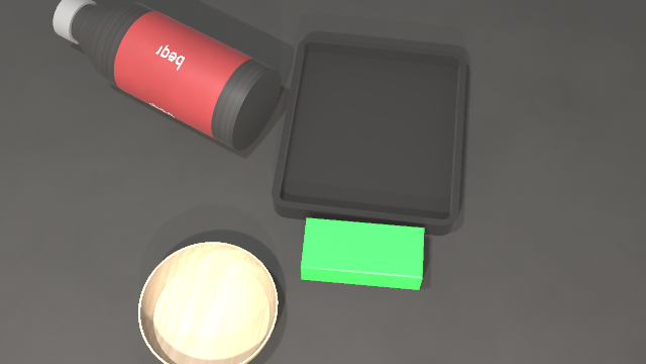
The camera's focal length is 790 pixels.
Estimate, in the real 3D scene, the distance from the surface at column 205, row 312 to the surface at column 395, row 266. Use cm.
11.1 cm.
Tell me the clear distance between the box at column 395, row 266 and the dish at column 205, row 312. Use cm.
1.7 cm.
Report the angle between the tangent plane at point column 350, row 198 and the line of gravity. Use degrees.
90 degrees.
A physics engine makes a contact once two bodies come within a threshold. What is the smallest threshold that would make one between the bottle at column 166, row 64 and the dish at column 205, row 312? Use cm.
6.1 cm.
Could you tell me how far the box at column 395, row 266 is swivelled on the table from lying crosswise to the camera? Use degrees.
5 degrees.
